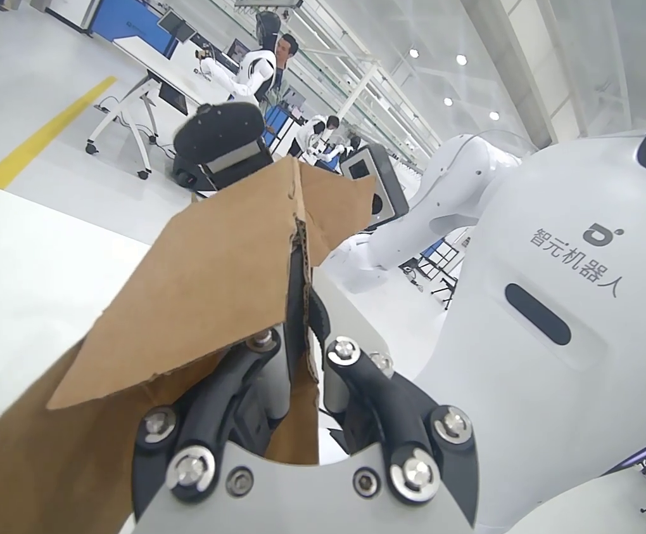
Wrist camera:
The distance from the camera to the point at (164, 96) is 2.004 m.
Of the point at (69, 221) and the point at (496, 465), nearest the camera position is the point at (496, 465).
The segment joining the point at (189, 352) and the point at (496, 465) has a length of 0.380 m.
The segment joining the point at (272, 14) and the point at (120, 88) has a length of 2.387 m.
When the point at (272, 14) and the point at (189, 352) are compared by distance to the camera, the closer is the point at (189, 352).
The point at (120, 88) is at a depth of 3.385 m.
Measured point to point, the point at (164, 96) and the point at (69, 221) are 1.952 m apart.
